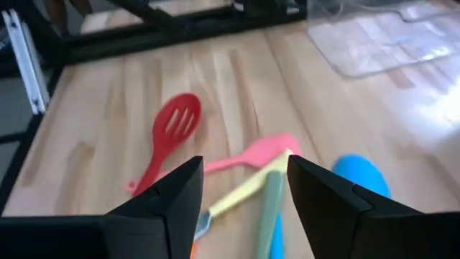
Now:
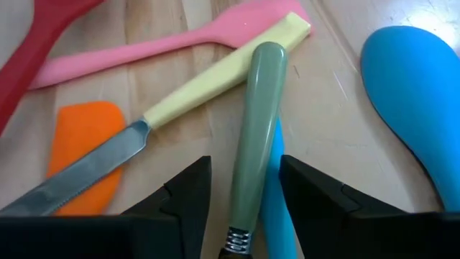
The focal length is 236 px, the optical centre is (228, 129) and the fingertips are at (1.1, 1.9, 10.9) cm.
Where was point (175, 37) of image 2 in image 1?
[222, 161]
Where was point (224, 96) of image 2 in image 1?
[250, 200]
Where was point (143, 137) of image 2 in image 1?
[208, 222]
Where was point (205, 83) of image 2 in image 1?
[240, 192]
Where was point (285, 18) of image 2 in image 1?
[284, 153]
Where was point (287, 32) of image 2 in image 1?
[285, 162]
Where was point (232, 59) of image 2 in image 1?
[255, 179]
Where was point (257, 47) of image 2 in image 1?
[268, 174]
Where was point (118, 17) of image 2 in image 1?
[191, 146]
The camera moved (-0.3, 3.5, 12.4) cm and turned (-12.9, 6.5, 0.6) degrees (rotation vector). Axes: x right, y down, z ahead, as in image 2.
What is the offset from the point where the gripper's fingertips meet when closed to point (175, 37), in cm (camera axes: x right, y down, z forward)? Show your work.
Match in image 1: (222, 161)
Lens distortion: small
With the camera's turn undone = (222, 161) rotated by (12.9, -6.5, -0.6) degrees = (195, 108)
Disparity in y = 108 − 37 = 71 px
Pixels from centre = 108 − 129 = -21 px
Depth = (focal length × move down − pixels from centre × move ahead) / disparity = (236 × 3.5 − (-21) × 12.4) / 71 = (826 − (-260.4)) / 71 = 1086.4 / 71 = 15.3 cm
Right of the camera = (x − centre x) × depth / focal length = (175 − 228) × 15.3 / 236 = -3.4 cm
Down from the camera = (y − centre y) × depth / focal length = (37 − 129) × 15.3 / 236 = -6.0 cm
From the fingertips = (right, down, depth) − fingertips = (-3.4, -6.0, 15.3) − (1.1, 1.9, 10.9) = (-4.5, -7.9, 4.4) cm
Between the fingers? no
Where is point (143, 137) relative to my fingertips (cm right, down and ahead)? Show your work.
Match in image 1: (208, 222)
Lens distortion: small
With the camera's turn undone = (208, 222) rotated by (12.9, -6.5, -0.6) degrees = (183, 166)
Disparity in x = 183 − 143 = 40 px
Pixels from centre = 183 − 228 = -45 px
Depth = (focal length × move right − pixels from centre × move ahead) / disparity = (236 × (-0.3) − (-45) × 12.4) / 40 = (-70.8 − (-558)) / 40 = 487.2 / 40 = 12.2 cm
Right of the camera = (x − centre x) × depth / focal length = (143 − 228) × 12.2 / 236 = -4.4 cm
Down from the camera = (y − centre y) × depth / focal length = (137 − 129) × 12.2 / 236 = 0.4 cm
From the fingertips = (right, down, depth) − fingertips = (-4.4, 0.4, 12.2) − (1.1, 1.9, 10.9) = (-5.5, -1.5, 1.3) cm
Between the fingers? no
